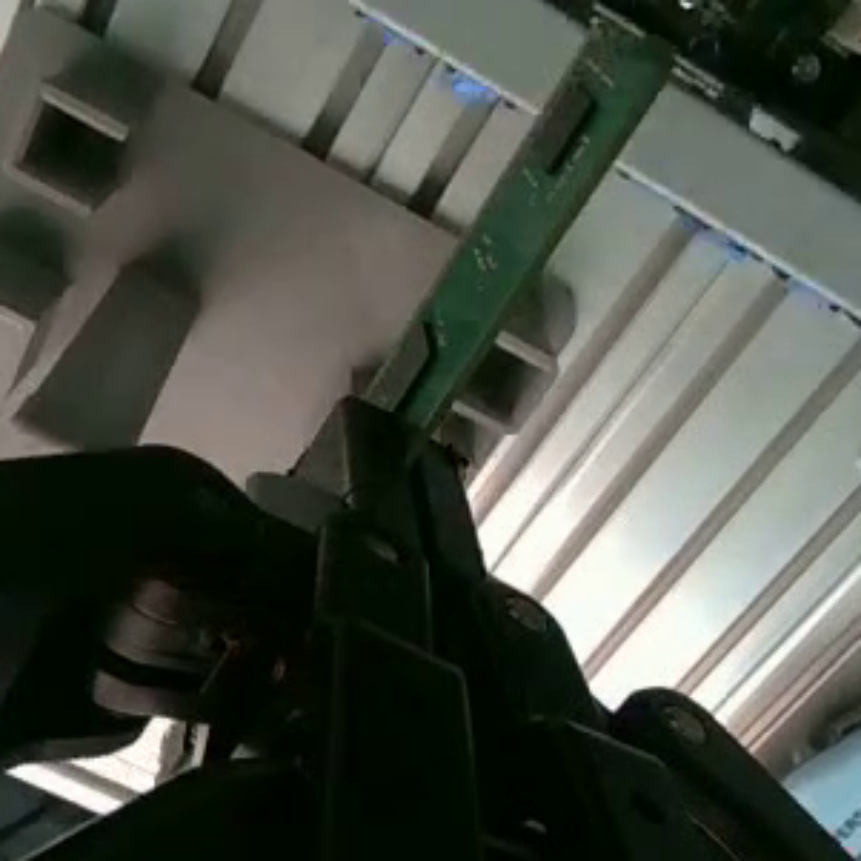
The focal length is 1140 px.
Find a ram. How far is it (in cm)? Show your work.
Pixel: (527, 207)
Edges: (401, 416), (643, 34)
Span in the image = √((643 - 401)² + (416 - 34)²) = 452 px
Real span ≈ 6.2 cm
Depth = focal length · real span / span in the image = 1140 · 6.2 / 452 = 15.6 cm
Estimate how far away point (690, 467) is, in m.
0.42
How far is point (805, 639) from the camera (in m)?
0.45
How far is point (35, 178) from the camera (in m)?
0.34
